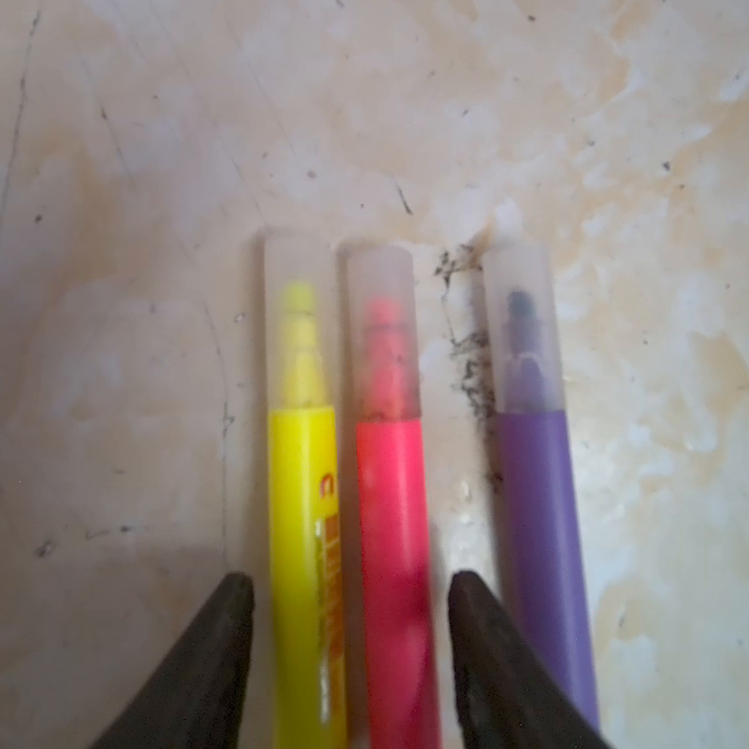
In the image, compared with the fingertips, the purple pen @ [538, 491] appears higher.
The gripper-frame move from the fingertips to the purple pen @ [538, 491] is 4.1 cm to the right, 1.8 cm up and 1.1 cm forward.
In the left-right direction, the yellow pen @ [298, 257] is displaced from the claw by 1.2 cm to the left.
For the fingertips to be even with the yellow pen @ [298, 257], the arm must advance 4.4 cm.
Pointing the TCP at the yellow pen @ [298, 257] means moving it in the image up.
